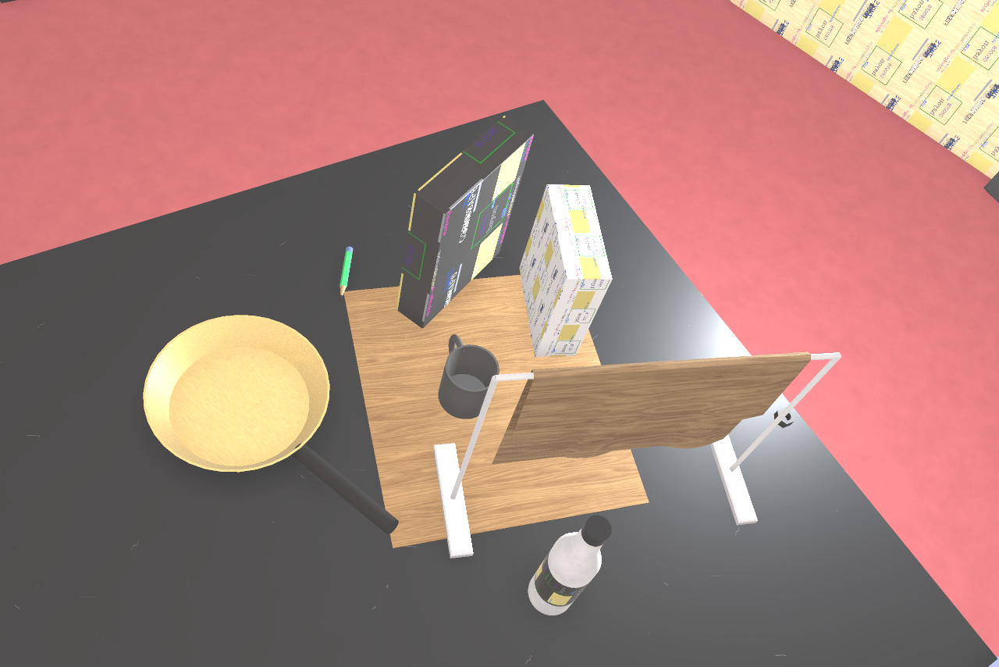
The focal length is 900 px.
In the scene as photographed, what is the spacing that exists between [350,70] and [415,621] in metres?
2.18

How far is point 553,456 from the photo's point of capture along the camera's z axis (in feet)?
3.87

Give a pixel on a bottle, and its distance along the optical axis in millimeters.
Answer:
(569,567), 1038 millimeters

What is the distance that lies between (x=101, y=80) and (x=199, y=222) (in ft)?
5.22

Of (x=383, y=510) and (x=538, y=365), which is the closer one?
(x=383, y=510)

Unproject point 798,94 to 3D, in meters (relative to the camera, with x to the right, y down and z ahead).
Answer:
(1.083, -0.866, 3.260)

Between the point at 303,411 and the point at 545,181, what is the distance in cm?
61.1

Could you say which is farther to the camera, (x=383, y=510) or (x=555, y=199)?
(x=555, y=199)

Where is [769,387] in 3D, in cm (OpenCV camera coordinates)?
(32.2, 6.5, 107.5)

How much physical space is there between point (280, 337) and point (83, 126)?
1680mm

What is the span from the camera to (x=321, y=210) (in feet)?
4.77

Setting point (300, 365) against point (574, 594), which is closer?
point (574, 594)

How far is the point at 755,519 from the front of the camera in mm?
1277

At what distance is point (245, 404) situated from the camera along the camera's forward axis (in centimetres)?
124.0

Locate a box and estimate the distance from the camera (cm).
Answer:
[563, 270], 121.9 cm

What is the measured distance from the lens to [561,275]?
1229mm

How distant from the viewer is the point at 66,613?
105.8cm

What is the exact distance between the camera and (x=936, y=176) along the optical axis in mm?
3150

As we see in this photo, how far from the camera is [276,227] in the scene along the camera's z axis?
1419 mm
